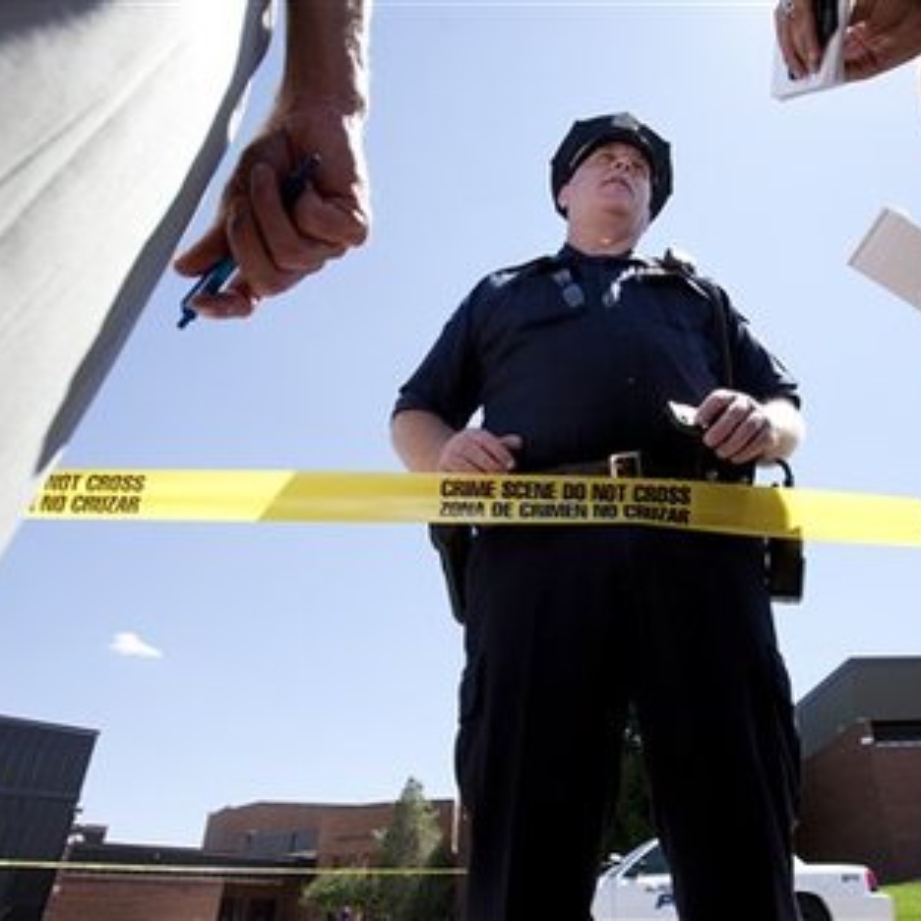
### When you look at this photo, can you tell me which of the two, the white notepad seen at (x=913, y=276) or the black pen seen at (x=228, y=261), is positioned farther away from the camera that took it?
The white notepad.

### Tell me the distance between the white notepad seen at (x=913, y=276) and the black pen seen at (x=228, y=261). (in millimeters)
About 682mm.

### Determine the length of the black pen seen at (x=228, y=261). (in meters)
About 0.135m.

